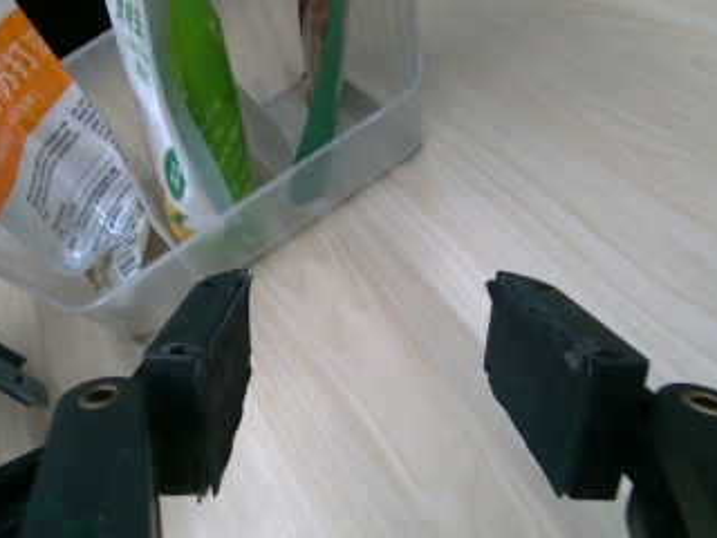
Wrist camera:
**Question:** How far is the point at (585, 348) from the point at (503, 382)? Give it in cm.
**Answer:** 2.7

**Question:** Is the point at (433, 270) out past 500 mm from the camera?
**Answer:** no

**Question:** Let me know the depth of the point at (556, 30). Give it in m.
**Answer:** 0.324

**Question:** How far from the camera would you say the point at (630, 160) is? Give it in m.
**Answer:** 0.259

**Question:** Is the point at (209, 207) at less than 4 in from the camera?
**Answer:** no

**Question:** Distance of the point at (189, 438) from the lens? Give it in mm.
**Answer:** 69

